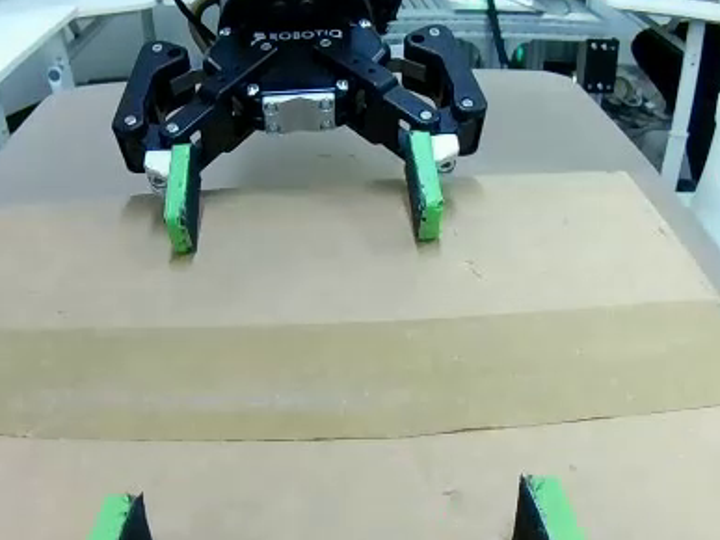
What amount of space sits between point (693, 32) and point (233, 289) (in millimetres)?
1845

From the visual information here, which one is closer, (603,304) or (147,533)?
(147,533)

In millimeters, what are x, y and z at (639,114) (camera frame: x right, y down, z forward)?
(1124, -620, 2508)

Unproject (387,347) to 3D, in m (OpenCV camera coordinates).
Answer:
(0.009, 0.024, 0.209)

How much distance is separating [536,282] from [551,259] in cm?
1.6

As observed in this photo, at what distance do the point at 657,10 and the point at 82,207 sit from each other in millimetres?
1621

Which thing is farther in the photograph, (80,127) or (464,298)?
(80,127)

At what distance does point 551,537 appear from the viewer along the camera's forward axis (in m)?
0.114

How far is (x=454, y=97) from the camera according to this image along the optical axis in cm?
26.9

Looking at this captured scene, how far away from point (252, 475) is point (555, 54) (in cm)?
203.7

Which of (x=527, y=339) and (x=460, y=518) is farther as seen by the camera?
(x=527, y=339)

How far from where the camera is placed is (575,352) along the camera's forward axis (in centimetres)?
20.6

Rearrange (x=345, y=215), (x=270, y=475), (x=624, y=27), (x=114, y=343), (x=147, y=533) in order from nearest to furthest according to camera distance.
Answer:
1. (x=147, y=533)
2. (x=270, y=475)
3. (x=114, y=343)
4. (x=345, y=215)
5. (x=624, y=27)

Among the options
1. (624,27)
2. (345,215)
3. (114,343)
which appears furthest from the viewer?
(624,27)

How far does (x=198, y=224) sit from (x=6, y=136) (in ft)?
2.860

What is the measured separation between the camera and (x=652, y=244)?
0.255 metres

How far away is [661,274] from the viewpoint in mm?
240

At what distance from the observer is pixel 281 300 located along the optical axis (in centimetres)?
22.8

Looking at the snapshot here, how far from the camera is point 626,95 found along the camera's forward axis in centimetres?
264.9

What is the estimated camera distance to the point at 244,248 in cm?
25.4

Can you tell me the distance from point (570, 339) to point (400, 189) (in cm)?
10.8

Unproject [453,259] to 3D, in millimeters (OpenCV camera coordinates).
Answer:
(34, -4, 247)

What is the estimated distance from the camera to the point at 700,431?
0.171m
